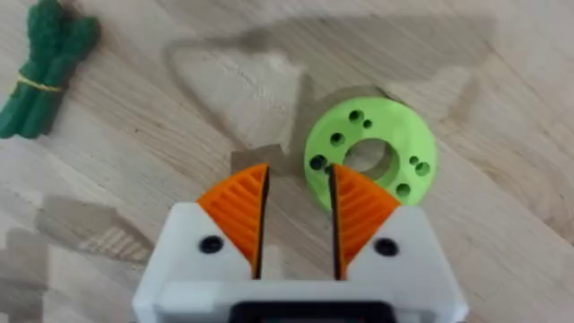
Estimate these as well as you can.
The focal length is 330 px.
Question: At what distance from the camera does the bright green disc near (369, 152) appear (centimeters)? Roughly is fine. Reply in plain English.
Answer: Measured from the camera, the bright green disc near (369, 152) is 24 centimeters away.

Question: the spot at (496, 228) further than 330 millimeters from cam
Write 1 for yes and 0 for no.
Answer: 0

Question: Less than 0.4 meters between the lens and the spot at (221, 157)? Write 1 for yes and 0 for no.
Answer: 1

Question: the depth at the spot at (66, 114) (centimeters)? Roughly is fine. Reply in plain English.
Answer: From the lens, the spot at (66, 114) is about 23 centimeters away.

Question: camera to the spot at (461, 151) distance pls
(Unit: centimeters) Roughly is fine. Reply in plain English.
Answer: From where the picture was taken, the spot at (461, 151) is about 24 centimeters away.

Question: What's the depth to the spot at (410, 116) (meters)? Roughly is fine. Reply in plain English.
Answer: Relative to the camera, the spot at (410, 116) sits at a depth of 0.21 meters.

